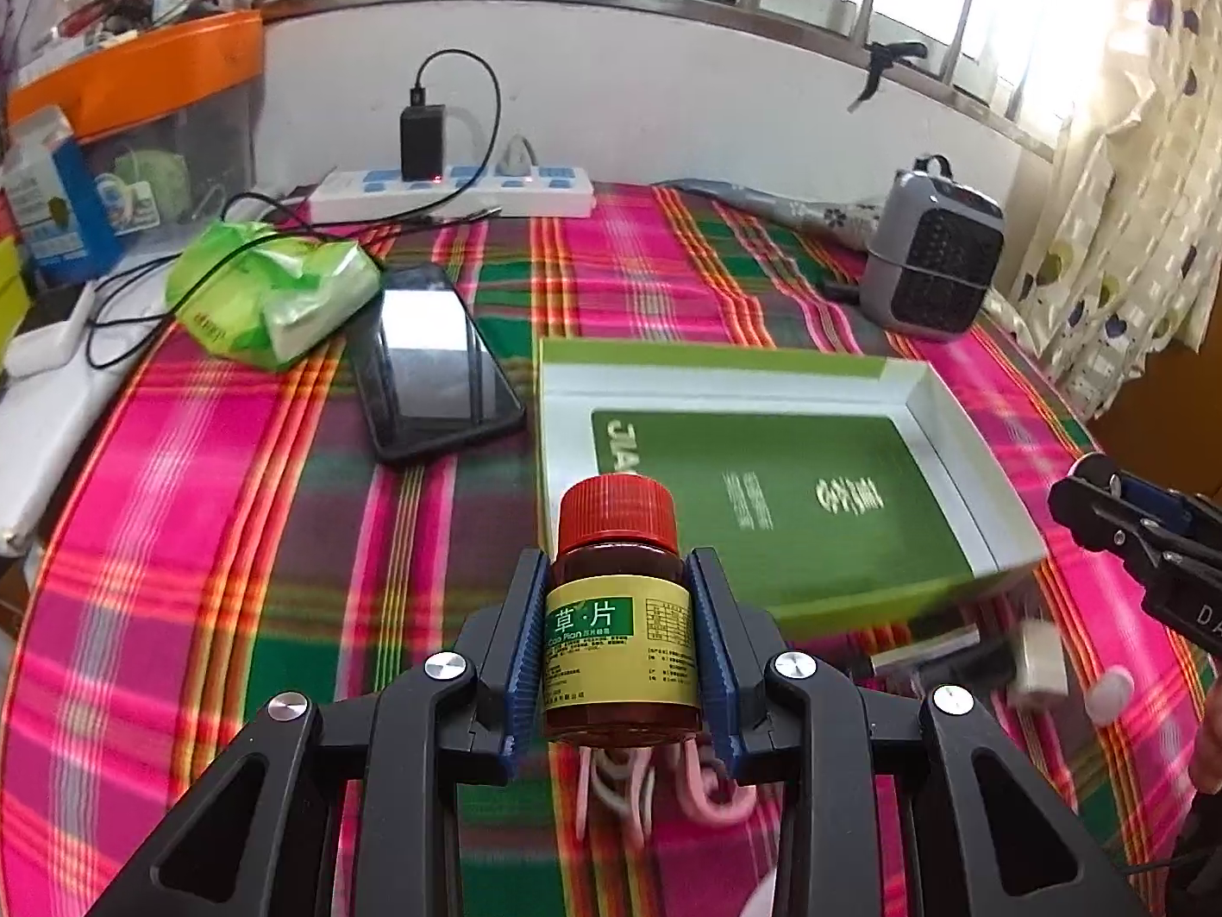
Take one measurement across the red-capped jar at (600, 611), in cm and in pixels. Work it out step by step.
Actual span ~ 2.8 cm
Opposite edges: (545, 616), (690, 605)
Span in the image = sqrt((690 - 545)**2 + (616 - 605)**2) = 145 px
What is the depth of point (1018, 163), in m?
0.525
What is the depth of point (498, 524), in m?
0.215
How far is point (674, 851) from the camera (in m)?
0.131
